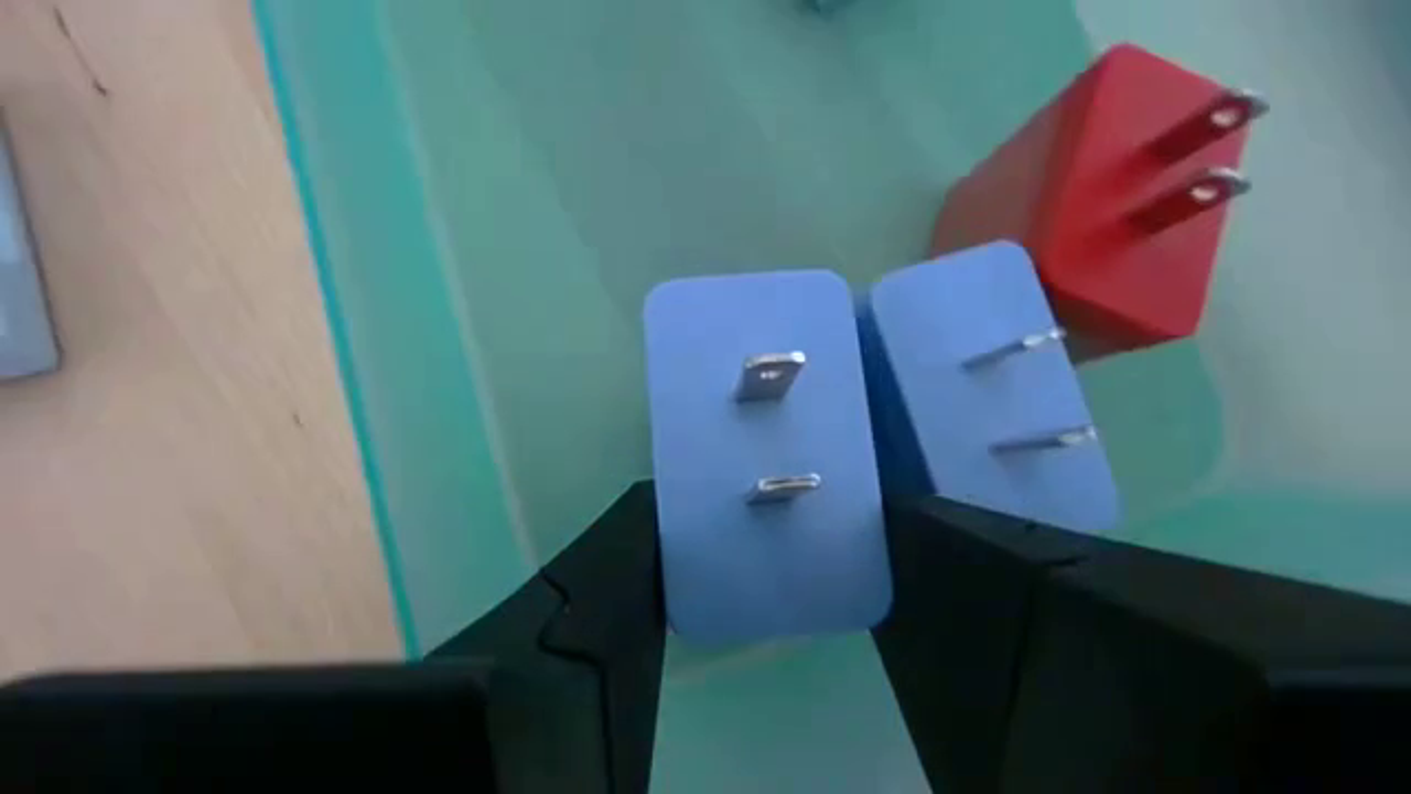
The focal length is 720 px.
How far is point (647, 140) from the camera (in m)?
0.164
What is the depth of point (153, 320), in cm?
14.3
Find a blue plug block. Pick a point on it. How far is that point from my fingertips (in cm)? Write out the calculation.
Where the fingertips would meet: at (774, 518), depth ≈ 10.9 cm
Blue plug block: at (777, 570), depth ≈ 8.6 cm
Forward = object depth - fingertip depth = 8.6 - 10.9 = -2.3 cm
Right of the fingertips ≈ -0.2 cm
Down from the fingertips ≈ 0.2 cm
Straight-line distance = √(forward² + right² + down²) = √((-2.3)² + (-0.2)² + 0.2²) = 2.3 cm
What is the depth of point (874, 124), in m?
0.173
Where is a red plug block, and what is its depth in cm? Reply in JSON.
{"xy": [1105, 188], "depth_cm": 11.2}
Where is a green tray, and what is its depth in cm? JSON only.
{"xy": [561, 153], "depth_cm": 16.0}
